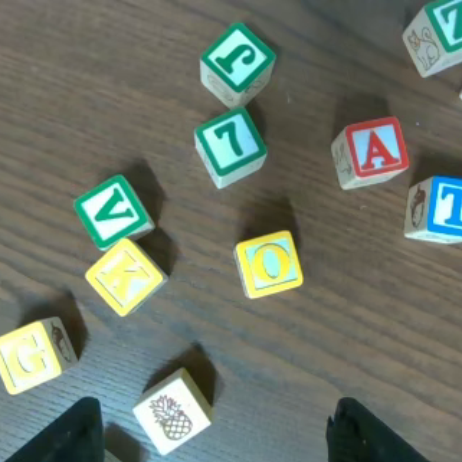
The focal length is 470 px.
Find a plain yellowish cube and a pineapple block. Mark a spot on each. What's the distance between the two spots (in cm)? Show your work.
Plain yellowish cube: at (33, 354), depth ≈ 24.0 cm
Pineapple block: at (171, 410), depth ≈ 23.8 cm
Offset in the image plane ≈ 7.7 cm
Depth offset = 24.0 - 23.8 = 0.2 cm
Distance = √(offset in the image plane² + depth offset²) = √(7.7² + 0.2²) = 7.7 cm
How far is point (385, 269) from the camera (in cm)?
27.2
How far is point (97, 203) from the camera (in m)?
0.244
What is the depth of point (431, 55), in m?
0.261
